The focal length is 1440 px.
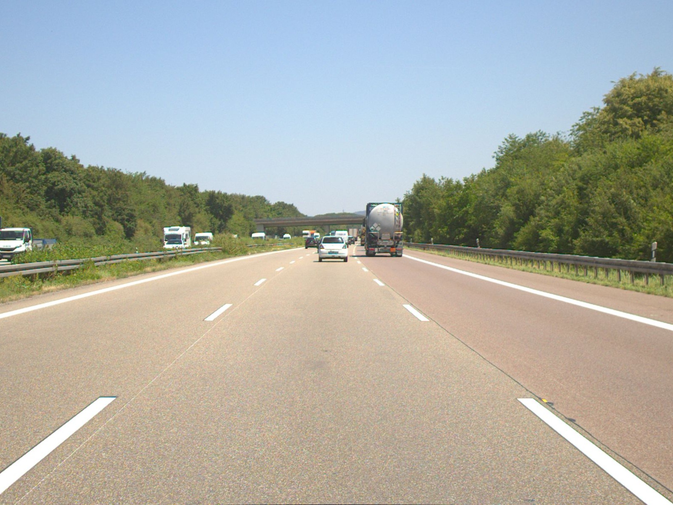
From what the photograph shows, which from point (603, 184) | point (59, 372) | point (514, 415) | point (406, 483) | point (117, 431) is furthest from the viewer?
point (603, 184)

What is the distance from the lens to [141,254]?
60.3m

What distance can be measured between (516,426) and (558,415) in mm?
841

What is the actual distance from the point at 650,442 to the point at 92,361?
8147mm

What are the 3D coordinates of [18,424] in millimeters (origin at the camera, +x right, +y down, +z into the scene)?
(-2520, 1355, 11425)

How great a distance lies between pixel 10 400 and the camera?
510 inches

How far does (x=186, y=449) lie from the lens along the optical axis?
10164mm

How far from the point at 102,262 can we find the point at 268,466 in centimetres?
4115

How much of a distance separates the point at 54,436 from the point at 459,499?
12.0 feet

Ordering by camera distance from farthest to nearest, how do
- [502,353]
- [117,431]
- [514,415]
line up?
[502,353]
[514,415]
[117,431]

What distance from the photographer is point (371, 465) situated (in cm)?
945

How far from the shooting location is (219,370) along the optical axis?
15.9 meters

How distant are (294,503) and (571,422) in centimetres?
407

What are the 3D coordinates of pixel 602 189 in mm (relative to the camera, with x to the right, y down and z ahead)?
(14709, -3450, 79612)

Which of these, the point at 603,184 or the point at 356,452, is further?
the point at 603,184

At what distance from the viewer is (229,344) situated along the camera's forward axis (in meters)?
19.3

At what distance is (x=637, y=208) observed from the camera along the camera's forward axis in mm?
69313

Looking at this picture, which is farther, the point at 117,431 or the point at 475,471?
the point at 117,431

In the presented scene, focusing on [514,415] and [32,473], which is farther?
[514,415]

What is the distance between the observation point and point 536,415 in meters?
12.0

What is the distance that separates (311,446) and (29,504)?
274 centimetres

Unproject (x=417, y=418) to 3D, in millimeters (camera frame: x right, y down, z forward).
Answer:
(664, 1357, 11830)

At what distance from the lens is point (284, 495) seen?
8.43 meters
